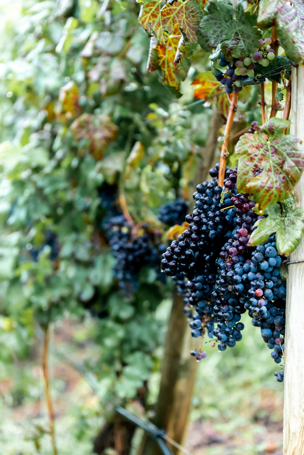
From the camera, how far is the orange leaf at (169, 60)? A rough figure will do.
24 inches
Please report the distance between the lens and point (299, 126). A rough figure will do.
20 inches
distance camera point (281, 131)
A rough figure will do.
20 inches
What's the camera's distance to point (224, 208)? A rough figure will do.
21 inches
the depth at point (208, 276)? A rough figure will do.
23 inches
